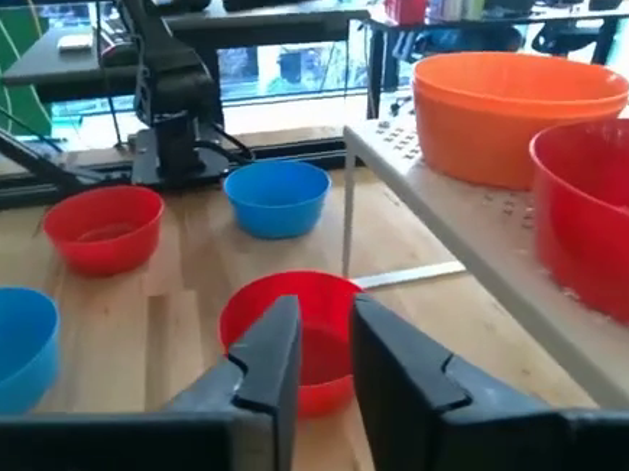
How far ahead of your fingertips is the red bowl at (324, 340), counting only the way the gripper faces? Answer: approx. 0.229 metres
